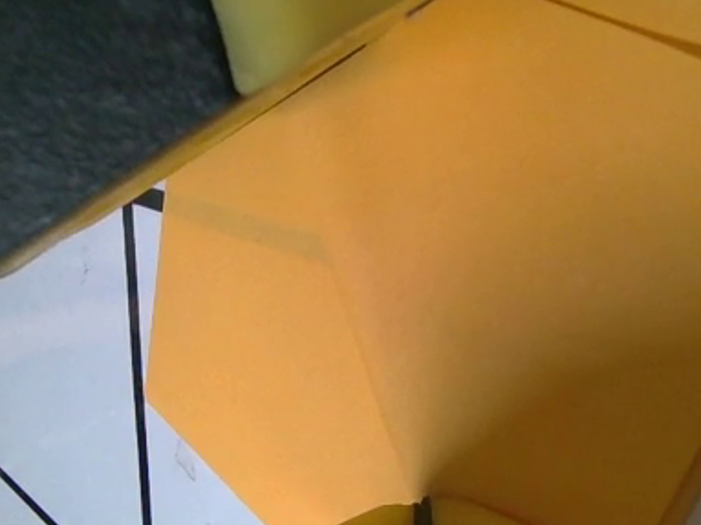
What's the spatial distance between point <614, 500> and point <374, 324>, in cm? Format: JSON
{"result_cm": 3.7}
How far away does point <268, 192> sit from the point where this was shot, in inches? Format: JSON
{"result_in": 4.2}
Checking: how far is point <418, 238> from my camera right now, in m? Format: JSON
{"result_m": 0.088}
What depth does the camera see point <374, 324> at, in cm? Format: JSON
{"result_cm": 9.6}
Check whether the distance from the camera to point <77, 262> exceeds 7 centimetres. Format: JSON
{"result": true}
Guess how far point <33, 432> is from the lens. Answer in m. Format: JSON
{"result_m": 0.198}
